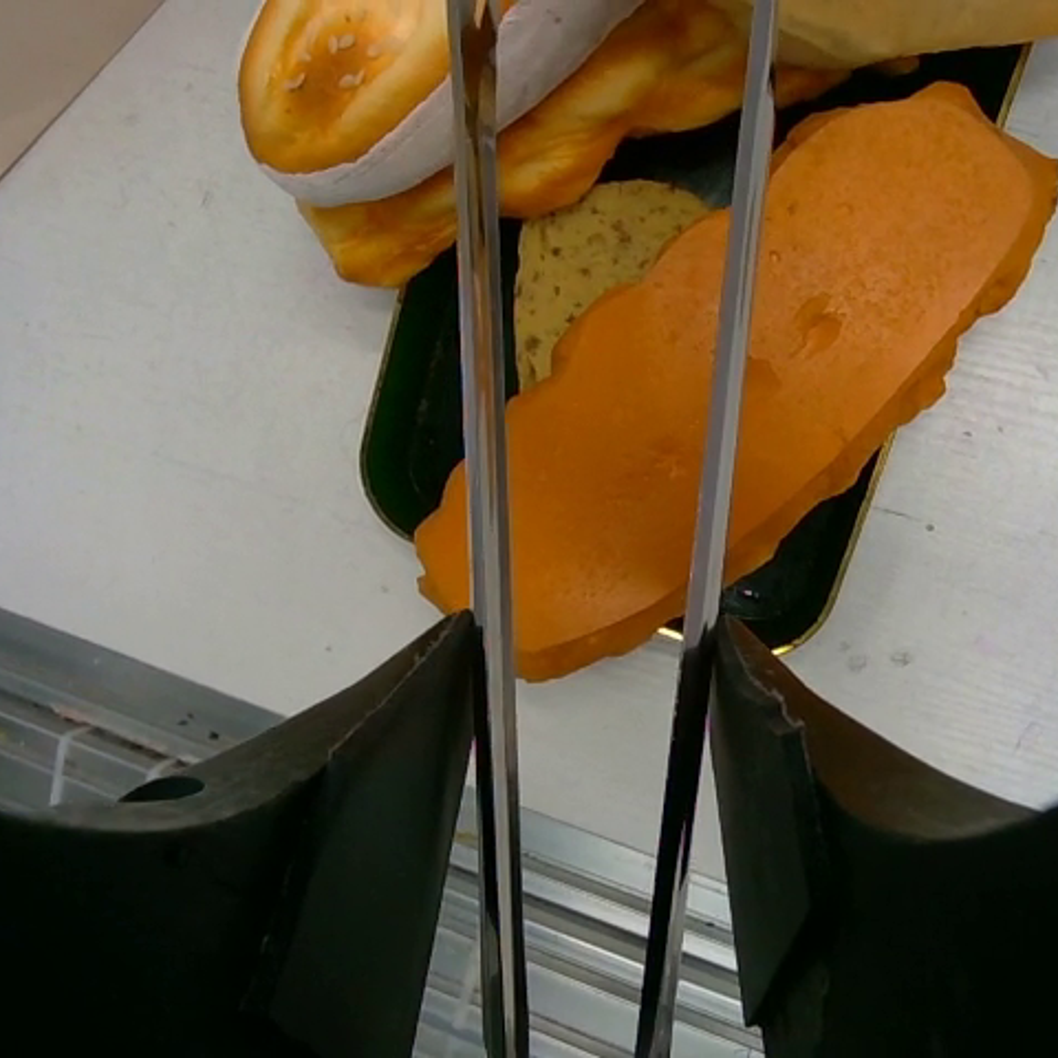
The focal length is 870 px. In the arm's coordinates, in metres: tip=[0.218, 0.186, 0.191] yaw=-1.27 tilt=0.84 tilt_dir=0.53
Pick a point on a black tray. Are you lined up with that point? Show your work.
Black tray: pixel (783, 600)
Going straight down, the gripper lands at: (701, 570)
Offset right in the image ≈ 0.021 m
Offset up in the image ≈ -0.016 m
Image right, in the arm's axes = (cos(yaw), sin(yaw)) = (cos(-1.27), sin(-1.27)) = (0.296, -0.955)
Image up, in the arm's axes = (-sin(yaw), cos(yaw)) = (0.955, 0.296)
Move = offset right × image right + offset up × image up = 0.021 × (0.296, -0.955) + (-0.016) × (0.955, 0.296) = (-0.009, -0.025) m
Goal = tip + move = (0.218, 0.186) + (-0.009, -0.025) = (0.209, 0.161) m
Distance to move = √((-0.009)² + (-0.025)²) = 0.027 m
Lined up (within 0.02 m)? 0.027 ≥ 0.02, so no
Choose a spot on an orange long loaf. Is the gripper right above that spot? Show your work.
Orange long loaf: pixel (909, 210)
Going straight down, the gripper lands at: (701, 570)
Offset right in the image ≈ 0.057 m
Offset up in the image ≈ 0.103 m
Image right, in the arm's axes = (cos(yaw), sin(yaw)) = (cos(-1.27), sin(-1.27)) = (0.296, -0.955)
Image up, in the arm's axes = (-sin(yaw), cos(yaw)) = (0.955, 0.296)
Move = offset right × image right + offset up × image up = 0.057 × (0.296, -0.955) + 0.103 × (0.955, 0.296) = (0.115, -0.024) m
Goal = tip + move = (0.218, 0.186) + (0.115, -0.024) = (0.333, 0.162) m
Distance to move = √(0.115² + (-0.024)²) = 0.117 m
Lined up (within 0.02 m)? 0.117 ≥ 0.02, so no
